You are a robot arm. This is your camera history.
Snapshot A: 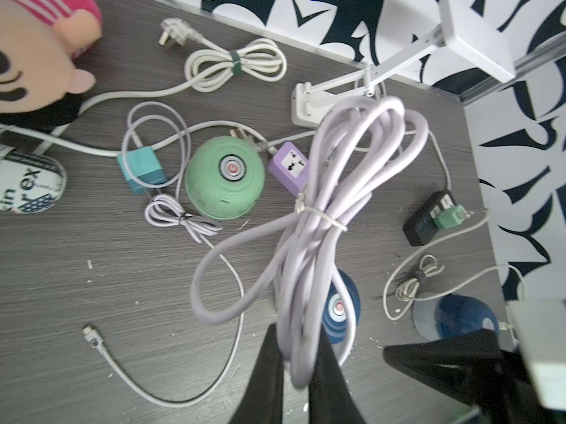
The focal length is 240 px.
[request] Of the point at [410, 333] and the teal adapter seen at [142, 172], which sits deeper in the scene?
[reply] The point at [410, 333]
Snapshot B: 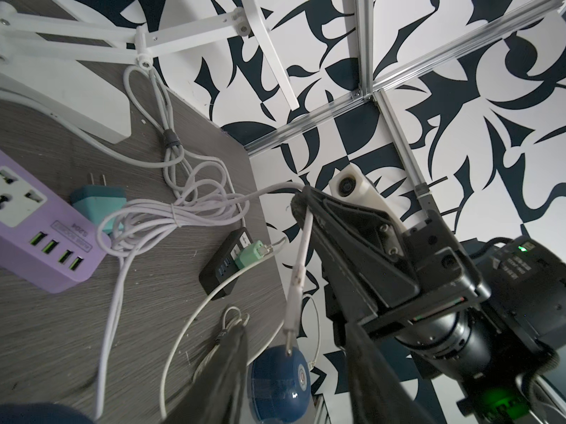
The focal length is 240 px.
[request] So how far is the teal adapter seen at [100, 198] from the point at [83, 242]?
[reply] 5.0 centimetres
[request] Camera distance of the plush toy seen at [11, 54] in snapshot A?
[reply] 21.9 centimetres
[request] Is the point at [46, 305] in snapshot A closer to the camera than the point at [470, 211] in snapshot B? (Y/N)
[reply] Y
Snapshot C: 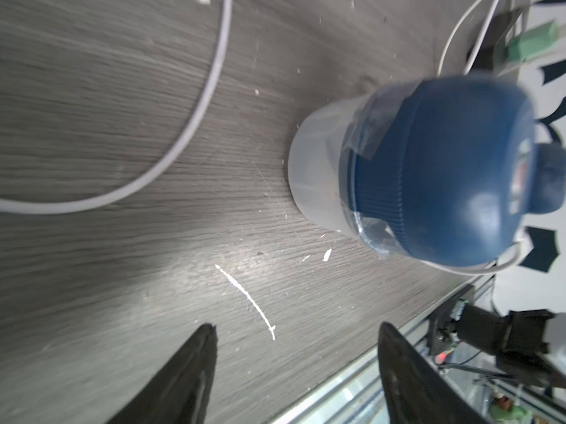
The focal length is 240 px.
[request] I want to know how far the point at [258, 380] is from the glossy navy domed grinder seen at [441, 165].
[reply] 17.4 centimetres
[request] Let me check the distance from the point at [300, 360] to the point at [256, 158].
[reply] 15.8 centimetres
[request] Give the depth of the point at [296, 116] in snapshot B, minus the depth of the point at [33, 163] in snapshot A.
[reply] 48.6 centimetres
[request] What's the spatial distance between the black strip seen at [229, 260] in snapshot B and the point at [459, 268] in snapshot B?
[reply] 36.0 centimetres
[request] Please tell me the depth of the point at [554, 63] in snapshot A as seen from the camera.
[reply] 54.4 centimetres
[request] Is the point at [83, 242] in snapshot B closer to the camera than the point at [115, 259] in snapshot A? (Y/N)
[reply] Y
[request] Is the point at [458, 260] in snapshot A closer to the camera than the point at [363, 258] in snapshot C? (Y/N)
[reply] N
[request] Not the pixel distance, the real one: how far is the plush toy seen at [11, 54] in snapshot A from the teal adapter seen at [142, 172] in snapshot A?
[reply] 13.7 centimetres
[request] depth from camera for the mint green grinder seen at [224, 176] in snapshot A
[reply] 24.8 centimetres
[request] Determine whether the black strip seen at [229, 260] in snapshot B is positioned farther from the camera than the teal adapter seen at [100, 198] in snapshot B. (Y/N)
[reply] Y
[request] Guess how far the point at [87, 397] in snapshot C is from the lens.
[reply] 11.3 centimetres
